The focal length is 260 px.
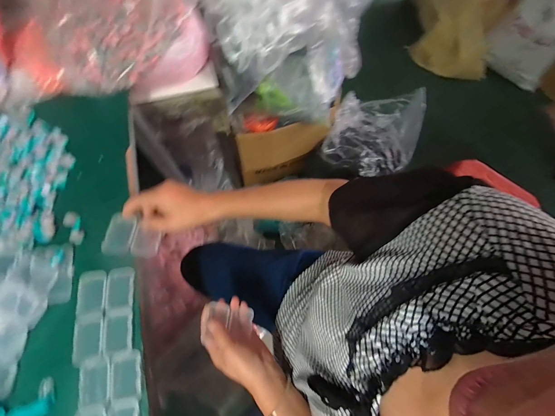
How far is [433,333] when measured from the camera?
7.41 inches

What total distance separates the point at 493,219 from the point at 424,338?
0.099 metres

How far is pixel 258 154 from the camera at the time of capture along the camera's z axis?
3.333 feet

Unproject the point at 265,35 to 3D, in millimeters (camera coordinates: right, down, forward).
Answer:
(-27, -406, 601)

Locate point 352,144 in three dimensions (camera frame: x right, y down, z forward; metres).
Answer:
(0.294, -0.248, 0.999)

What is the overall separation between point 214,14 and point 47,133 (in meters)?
0.440

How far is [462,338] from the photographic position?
0.560 ft

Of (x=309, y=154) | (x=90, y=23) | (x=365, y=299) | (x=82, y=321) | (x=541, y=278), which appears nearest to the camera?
(x=541, y=278)

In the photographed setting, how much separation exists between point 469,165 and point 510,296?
0.857 meters

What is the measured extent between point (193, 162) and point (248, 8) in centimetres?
57.0

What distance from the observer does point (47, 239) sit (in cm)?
39.4

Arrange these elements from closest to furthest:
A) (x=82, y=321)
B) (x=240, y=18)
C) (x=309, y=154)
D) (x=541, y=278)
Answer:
(x=541, y=278) < (x=82, y=321) < (x=240, y=18) < (x=309, y=154)

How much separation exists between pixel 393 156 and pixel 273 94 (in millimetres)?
533

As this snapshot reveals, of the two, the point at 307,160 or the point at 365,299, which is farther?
the point at 307,160

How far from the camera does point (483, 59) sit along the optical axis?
5.162ft

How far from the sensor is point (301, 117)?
841 millimetres

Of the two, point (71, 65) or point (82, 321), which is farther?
point (71, 65)

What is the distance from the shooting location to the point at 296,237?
1.066m

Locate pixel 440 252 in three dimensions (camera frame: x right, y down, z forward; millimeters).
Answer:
(125, 34, 197)

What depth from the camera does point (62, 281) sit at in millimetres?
375

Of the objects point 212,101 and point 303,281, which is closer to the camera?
point 303,281

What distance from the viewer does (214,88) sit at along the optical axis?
619 millimetres

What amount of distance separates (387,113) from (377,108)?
0.049m
